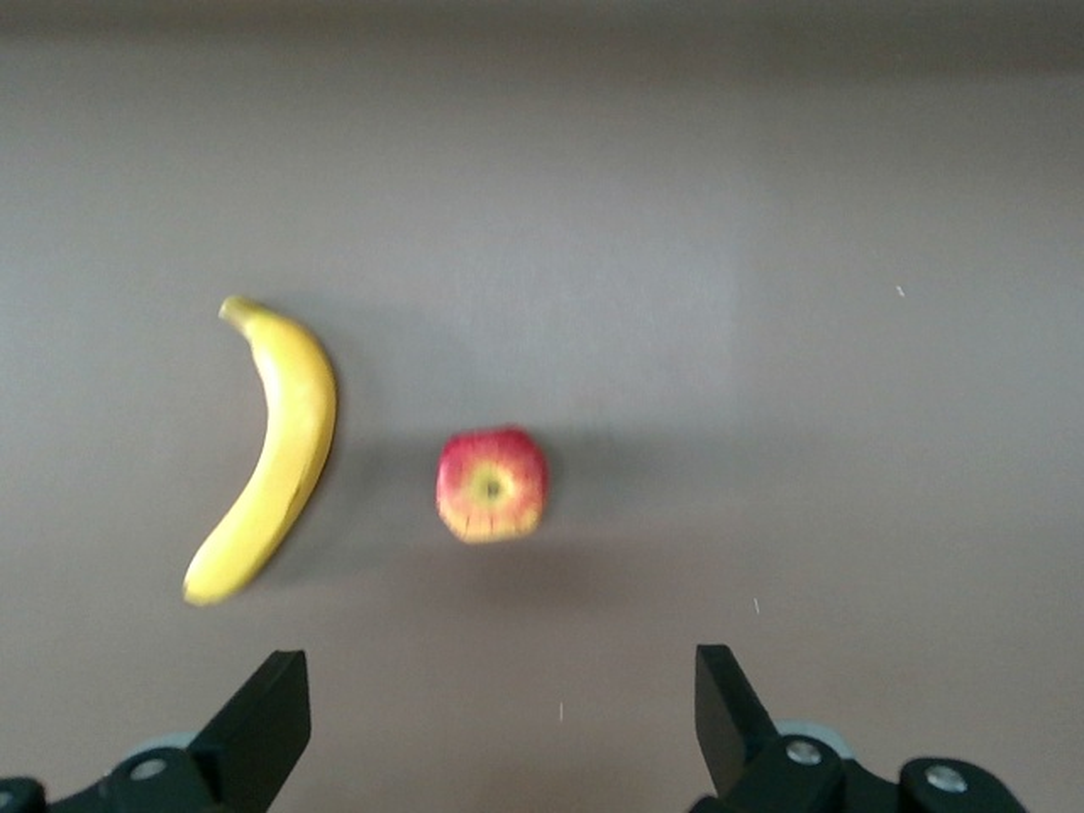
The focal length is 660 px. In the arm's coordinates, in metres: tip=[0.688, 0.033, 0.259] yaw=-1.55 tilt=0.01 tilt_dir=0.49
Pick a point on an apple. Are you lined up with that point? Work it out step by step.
Apple: at (492, 470)
Going straight down, the gripper lands at: (531, 491)
Error right in the picture ≈ -0.023 m
Error up in the picture ≈ 0.013 m
Picture right, in the arm's axes = (cos(yaw), sin(yaw)) = (cos(-1.55), sin(-1.55)) = (0.021, -1.000)
Picture up, in the arm's axes = (-sin(yaw), cos(yaw)) = (1.000, 0.021)
Move = error right × picture right + error up × picture up = -0.023 × (0.021, -1.000) + 0.013 × (1.000, 0.021) = (0.013, 0.023) m
Goal = tip + move = (0.688, 0.033) + (0.013, 0.023) = (0.701, 0.056) m
Length of the move = √(0.013² + 0.023²) = 0.026 m
Lined up (within 0.02 m)? 0.026 ≥ 0.02, so no
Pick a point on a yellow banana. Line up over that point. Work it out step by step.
Yellow banana: at (288, 354)
Going straight down, the gripper lands at: (531, 491)
Error right in the picture ≈ -0.149 m
Error up in the picture ≈ 0.082 m
Picture right, in the arm's axes = (cos(yaw), sin(yaw)) = (cos(-1.55), sin(-1.55)) = (0.021, -1.000)
Picture up, in the arm's axes = (-sin(yaw), cos(yaw)) = (1.000, 0.021)
Move = error right × picture right + error up × picture up = -0.149 × (0.021, -1.000) + 0.082 × (1.000, 0.021) = (0.079, 0.151) m
Goal = tip + move = (0.688, 0.033) + (0.079, 0.151) = (0.767, 0.184) m
Length of the move = √(0.079² + 0.151²) = 0.170 m
Lined up before moving (within 0.02 m)? 0.170 ≥ 0.02, so no
